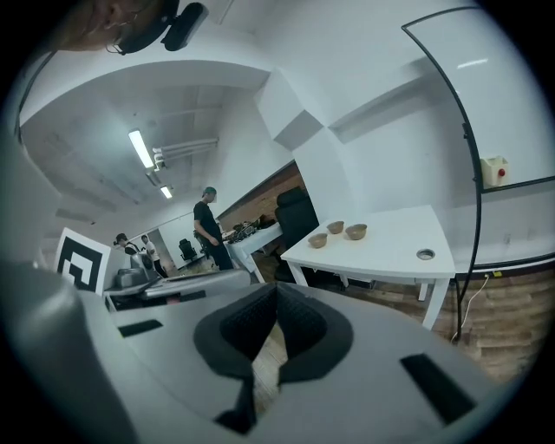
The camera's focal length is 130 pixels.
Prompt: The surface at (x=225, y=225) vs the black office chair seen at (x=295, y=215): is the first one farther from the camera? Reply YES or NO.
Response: YES

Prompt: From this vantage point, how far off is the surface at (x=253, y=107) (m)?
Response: 1.329

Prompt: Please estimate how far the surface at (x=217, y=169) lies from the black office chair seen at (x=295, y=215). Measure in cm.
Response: 256.8

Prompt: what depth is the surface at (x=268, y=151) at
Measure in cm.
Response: 147.6

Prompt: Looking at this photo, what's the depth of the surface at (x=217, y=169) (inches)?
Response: 117.4

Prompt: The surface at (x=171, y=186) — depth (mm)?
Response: 3571

